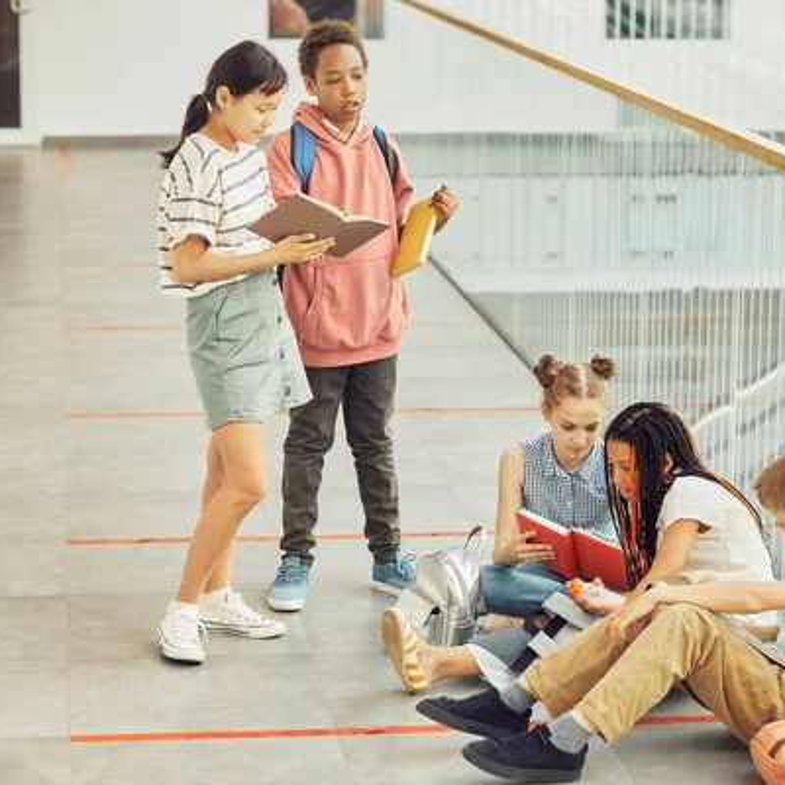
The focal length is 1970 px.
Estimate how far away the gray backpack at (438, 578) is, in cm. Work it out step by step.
Opposite edges: (481, 525), (426, 638)
Physical size ≈ 32.0 cm
Apparent size = √((481 - 426)² + (638 - 525)²) = 126 px
Distance from the camera = focal length × physical size / apparent size = 1970 × 32.0 / 126 = 500.3 cm
